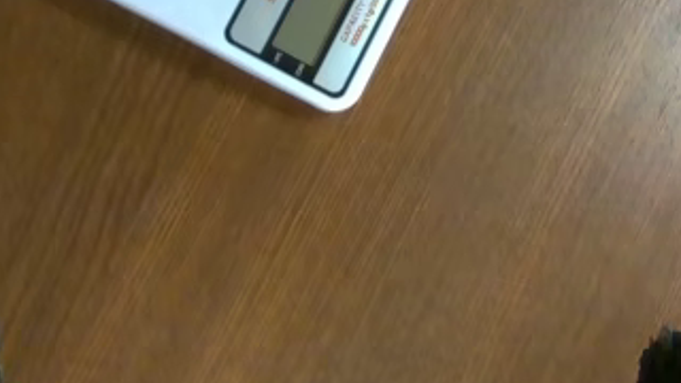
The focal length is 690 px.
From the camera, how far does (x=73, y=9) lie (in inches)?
11.53

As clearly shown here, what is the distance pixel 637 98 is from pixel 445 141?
9.2 cm

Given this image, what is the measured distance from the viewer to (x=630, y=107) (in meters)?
0.317

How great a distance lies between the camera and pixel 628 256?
320 mm

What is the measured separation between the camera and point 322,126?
0.305 metres

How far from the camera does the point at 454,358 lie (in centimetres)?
31.5

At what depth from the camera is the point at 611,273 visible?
1.050 ft

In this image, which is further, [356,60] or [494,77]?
[494,77]

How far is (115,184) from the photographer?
0.978 ft

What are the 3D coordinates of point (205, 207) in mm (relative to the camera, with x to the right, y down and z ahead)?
(-59, 6, 302)

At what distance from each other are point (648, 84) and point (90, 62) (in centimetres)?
25.2

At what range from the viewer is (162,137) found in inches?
11.76

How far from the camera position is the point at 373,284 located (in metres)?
0.310

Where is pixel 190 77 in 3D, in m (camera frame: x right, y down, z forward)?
(-0.066, -0.050, 0.299)

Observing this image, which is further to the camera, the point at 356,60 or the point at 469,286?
the point at 469,286

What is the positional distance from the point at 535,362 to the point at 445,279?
5.5cm

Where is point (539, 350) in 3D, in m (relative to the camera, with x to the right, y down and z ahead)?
(0.089, 0.070, 0.319)

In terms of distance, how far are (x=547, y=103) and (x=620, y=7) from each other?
5.7cm

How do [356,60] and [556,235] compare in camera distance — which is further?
[556,235]

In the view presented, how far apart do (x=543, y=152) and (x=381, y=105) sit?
0.252ft

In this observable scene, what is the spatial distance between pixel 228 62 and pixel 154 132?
0.146ft
